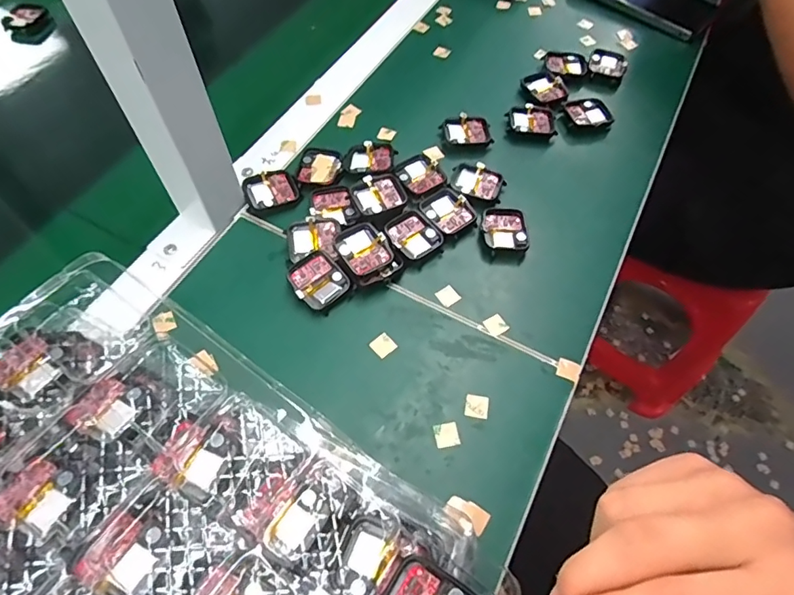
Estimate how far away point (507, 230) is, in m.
0.410
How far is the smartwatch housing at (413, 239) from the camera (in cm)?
40.9
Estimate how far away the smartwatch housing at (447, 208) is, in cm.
42.2
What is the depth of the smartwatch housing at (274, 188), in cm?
43.0
